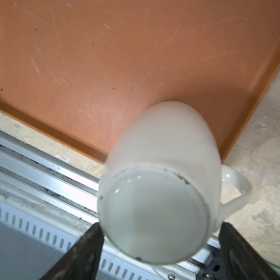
Is the gap between the fingertips and the tray at [83, 63] smaller than 300 mm? Write 1 for yes and 0 for no.
1

